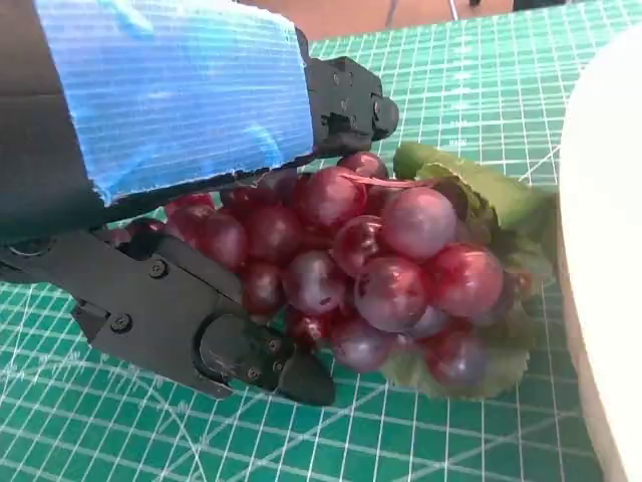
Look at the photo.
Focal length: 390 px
Next, the distance between the surface at column 272, row 350 and the surface at column 512, row 129. (in millimeters) -> 188
How far is the surface at column 28, row 463 from me, looking through this camera, in millimeters? -> 152
does the surface at column 272, row 350 sit further than 200 millimeters away from the lens
(yes/no) -> No
what depth is the surface at column 472, row 149 at
(in millimeters) -> 213
